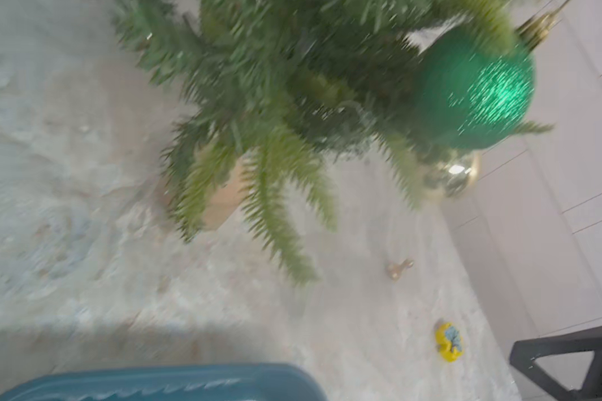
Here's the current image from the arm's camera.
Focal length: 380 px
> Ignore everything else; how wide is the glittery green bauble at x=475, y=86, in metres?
0.054 metres
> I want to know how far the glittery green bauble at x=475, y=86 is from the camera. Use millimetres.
174 millimetres
